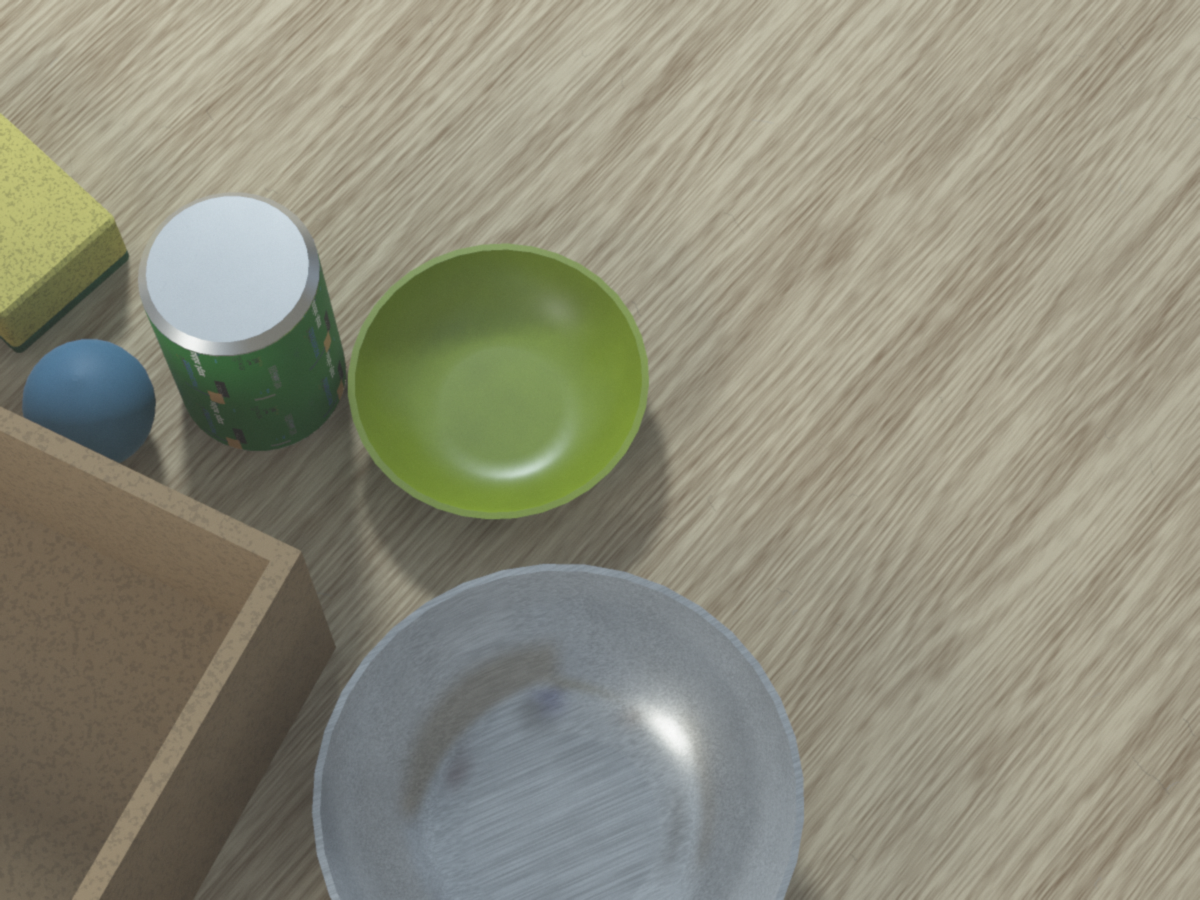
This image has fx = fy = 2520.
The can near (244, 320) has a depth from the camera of 1.014 meters.
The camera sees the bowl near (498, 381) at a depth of 1.118 meters.
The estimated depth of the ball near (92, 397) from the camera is 1.062 meters.
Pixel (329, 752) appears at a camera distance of 0.999 meters.
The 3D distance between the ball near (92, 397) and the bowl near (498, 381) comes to 0.178 meters.
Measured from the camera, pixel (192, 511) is 0.972 meters away.
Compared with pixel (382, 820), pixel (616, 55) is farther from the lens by 0.161 meters.
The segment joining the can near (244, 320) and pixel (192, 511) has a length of 0.088 meters.
